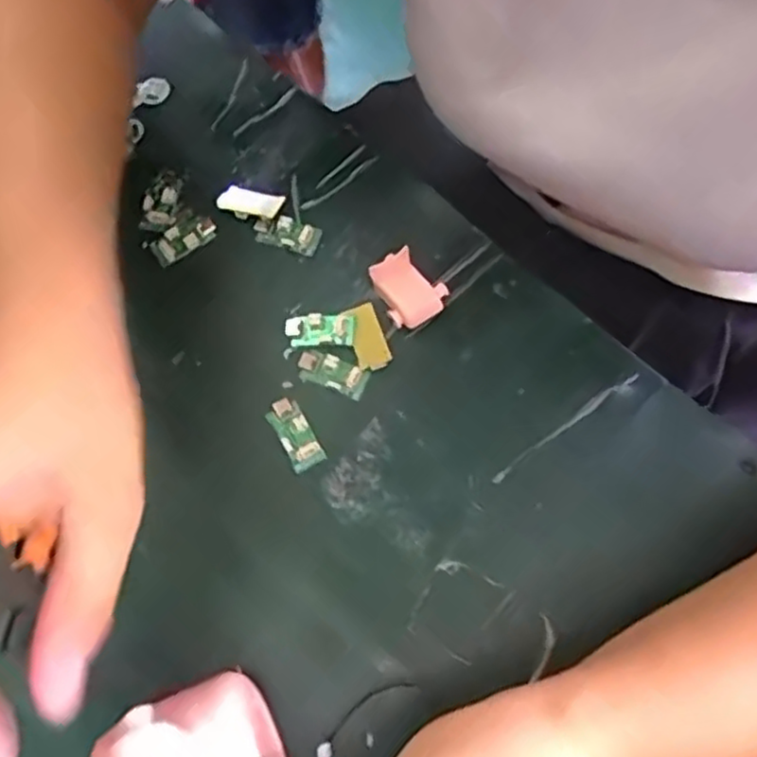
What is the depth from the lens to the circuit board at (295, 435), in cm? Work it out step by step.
Opposite edges: (276, 400), (312, 466)
Physical size across the line of sight ≈ 3.3 cm
Size in the image = √((312 − 276)² + (466 − 400)²) = 75 px
Focal length ≈ 700 px
Depth = focal length × physical size ÷ size in the image = 700 × 3.3 ÷ 75 = 30.8 cm
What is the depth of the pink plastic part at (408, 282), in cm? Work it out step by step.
Opposite edges: (387, 255), (431, 319)
Physical size across the line of sight ≈ 3.6 cm
Size in the image = √((431 − 387)² + (319 − 255)²) = 78 px
Depth = focal length × physical size ÷ size in the image = 700 × 3.6 ÷ 78 = 32.3 cm
